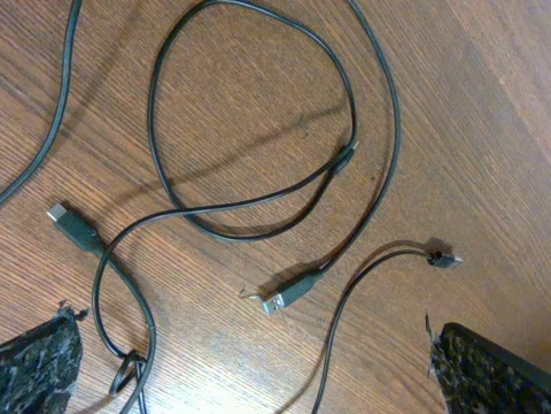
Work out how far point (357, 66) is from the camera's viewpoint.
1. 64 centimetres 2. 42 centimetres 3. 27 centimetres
3
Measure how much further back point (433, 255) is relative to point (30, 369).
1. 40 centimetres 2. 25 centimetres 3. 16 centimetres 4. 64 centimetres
2
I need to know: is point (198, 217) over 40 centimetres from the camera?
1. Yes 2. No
2
